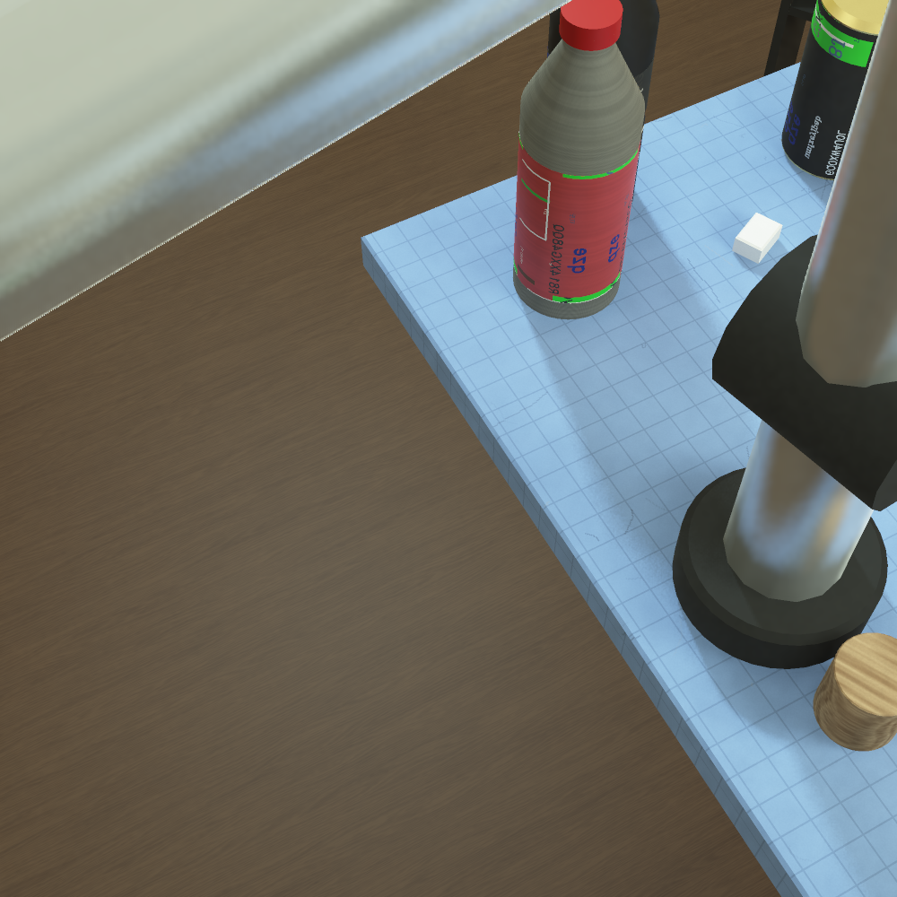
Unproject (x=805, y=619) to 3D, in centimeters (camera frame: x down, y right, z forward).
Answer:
(8.2, 17.2, 64.3)

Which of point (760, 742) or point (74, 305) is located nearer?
point (760, 742)

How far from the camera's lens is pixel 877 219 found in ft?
1.43

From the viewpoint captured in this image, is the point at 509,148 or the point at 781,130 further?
the point at 509,148

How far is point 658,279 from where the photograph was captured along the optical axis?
0.81 meters

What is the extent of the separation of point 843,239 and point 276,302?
1584 millimetres

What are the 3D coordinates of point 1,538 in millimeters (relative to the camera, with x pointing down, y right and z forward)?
(119, -592, 1767)

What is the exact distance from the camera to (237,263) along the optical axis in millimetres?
2029

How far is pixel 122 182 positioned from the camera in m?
0.23

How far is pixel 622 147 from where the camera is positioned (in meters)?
0.69

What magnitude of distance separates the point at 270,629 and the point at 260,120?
149.6 centimetres

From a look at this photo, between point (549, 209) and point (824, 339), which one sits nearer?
point (824, 339)

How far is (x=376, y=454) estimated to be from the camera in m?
1.83

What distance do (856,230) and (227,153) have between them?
0.912 feet

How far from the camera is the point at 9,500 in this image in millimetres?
1800

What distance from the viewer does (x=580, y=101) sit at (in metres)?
0.67

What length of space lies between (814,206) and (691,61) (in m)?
1.53

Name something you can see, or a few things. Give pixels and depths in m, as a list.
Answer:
- cylinder [860,693]: 0.611 m
- block [757,238]: 0.807 m
